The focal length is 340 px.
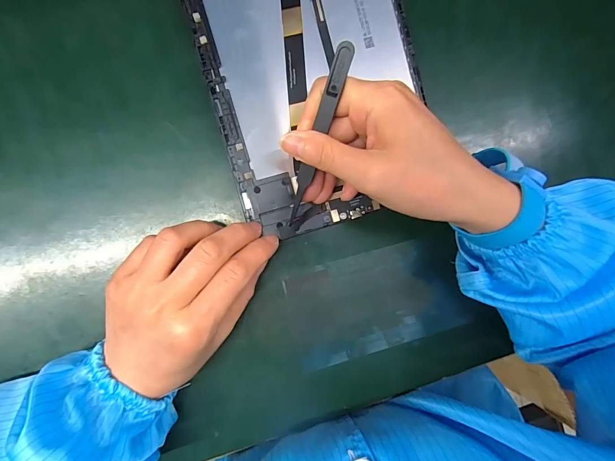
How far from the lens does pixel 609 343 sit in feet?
0.751

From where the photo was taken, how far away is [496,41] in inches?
11.56

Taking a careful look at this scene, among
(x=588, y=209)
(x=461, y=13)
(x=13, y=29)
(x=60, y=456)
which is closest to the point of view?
(x=60, y=456)

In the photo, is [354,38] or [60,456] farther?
[354,38]

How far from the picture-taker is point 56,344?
249 mm

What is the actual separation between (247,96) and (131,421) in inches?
8.96

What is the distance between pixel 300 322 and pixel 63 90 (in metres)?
0.248

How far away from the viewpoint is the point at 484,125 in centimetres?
29.2

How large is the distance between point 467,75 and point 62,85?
12.54 inches

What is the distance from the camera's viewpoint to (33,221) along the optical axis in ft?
0.815

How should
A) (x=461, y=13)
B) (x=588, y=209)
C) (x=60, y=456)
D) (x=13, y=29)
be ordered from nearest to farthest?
(x=60, y=456) < (x=588, y=209) < (x=13, y=29) < (x=461, y=13)

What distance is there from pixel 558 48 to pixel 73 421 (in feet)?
1.516

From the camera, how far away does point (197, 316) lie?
19.4 centimetres

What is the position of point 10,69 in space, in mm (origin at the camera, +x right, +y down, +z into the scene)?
(-209, -114, 240)

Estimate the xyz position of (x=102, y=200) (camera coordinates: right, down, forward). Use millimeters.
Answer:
(-154, -23, 255)

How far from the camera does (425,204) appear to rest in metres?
0.192

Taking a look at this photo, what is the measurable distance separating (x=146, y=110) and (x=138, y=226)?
0.086 metres

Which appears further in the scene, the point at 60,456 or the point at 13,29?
the point at 13,29

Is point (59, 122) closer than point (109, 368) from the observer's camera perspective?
No

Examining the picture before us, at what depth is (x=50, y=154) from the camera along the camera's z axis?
0.812 feet

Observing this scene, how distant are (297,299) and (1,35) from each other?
0.931 ft

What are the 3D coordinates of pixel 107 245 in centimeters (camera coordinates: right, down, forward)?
(-14.9, 1.1, 25.3)

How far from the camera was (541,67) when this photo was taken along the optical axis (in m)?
0.301
